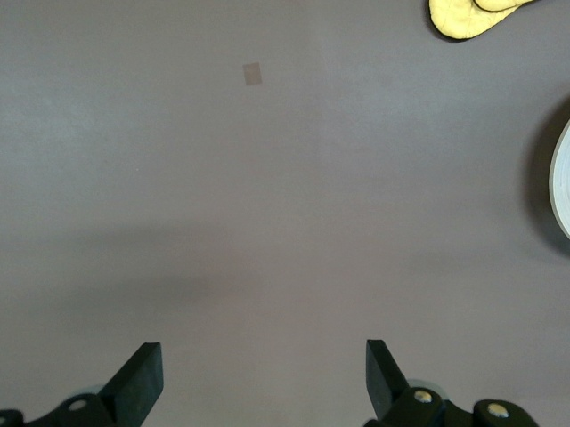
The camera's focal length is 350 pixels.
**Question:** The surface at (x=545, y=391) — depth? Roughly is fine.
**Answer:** About 24 inches.

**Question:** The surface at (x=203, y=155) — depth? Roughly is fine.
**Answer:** About 20 inches.

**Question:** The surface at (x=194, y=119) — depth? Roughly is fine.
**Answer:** About 20 inches.

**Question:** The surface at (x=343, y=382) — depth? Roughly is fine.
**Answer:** About 23 inches.

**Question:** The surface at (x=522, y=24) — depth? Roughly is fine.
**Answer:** About 20 inches.

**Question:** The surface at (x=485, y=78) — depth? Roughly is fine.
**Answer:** About 20 inches.

